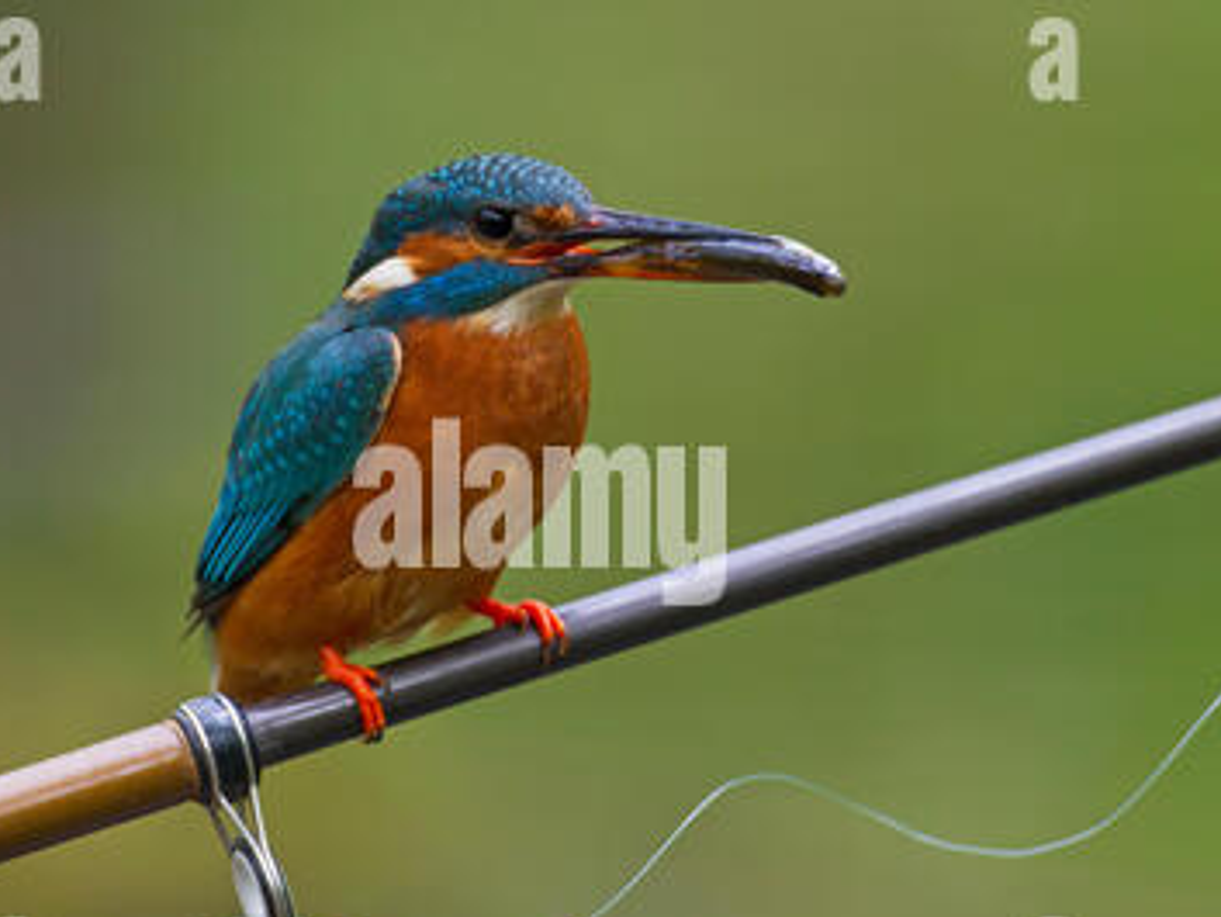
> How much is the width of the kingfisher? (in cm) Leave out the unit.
6.6
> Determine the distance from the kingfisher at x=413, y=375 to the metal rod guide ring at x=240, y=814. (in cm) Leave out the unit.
8.1
